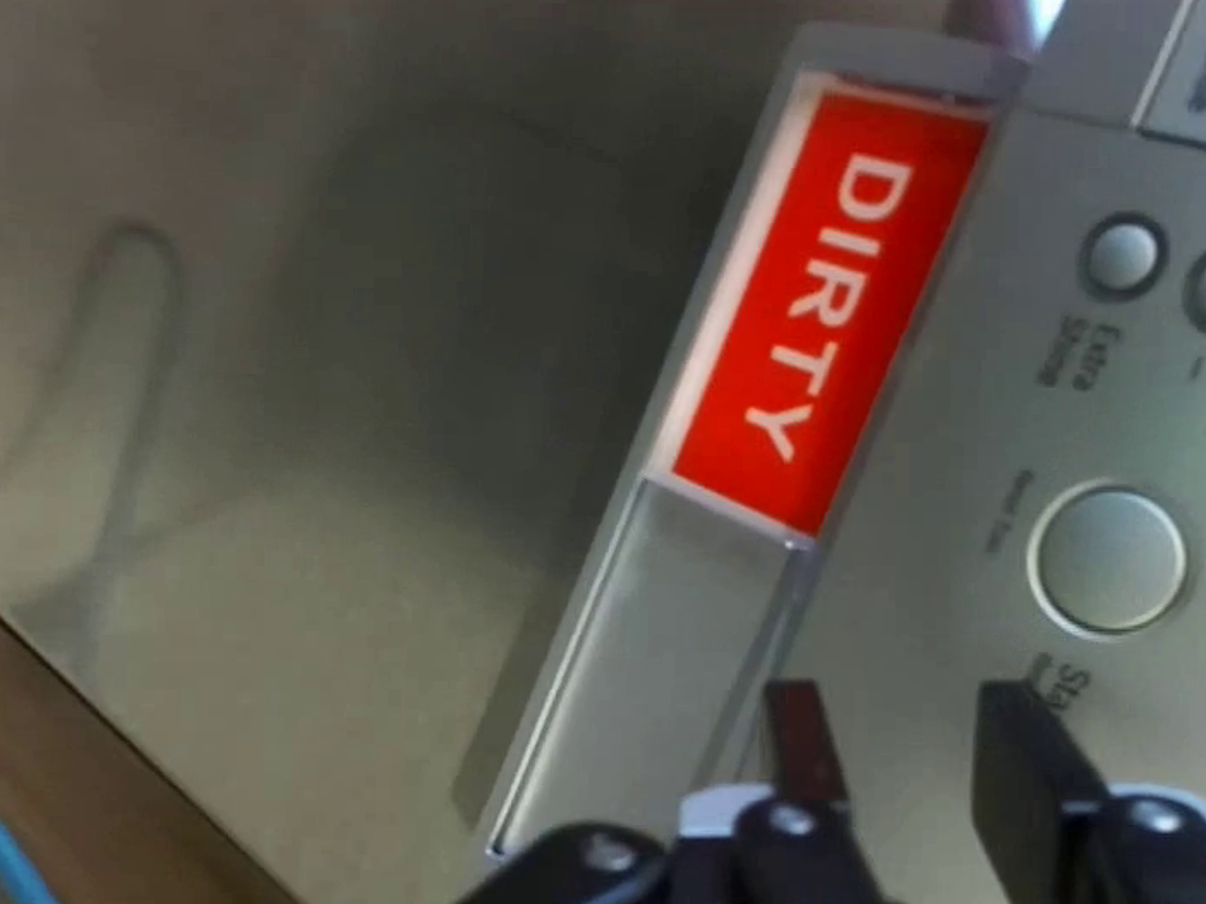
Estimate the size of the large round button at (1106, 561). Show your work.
Actual size ≈ 2.2 cm
Endpoints: (1040, 595), (1175, 528)
Size in the image = √((1175 − 1040)² + (595 − 528)²) = 151 px
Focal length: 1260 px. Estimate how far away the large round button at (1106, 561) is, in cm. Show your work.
Depth = focal length × actual size / size in the image = 1260 × 2.2 / 151 = 18.4 cm
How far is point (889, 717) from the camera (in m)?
0.21
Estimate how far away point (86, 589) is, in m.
0.38
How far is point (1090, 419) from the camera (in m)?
0.19
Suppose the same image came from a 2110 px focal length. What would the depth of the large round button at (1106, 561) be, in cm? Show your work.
Depth = focal length × actual size / size in the image = 2110 × 2.2 / 151 = 30.7 cm
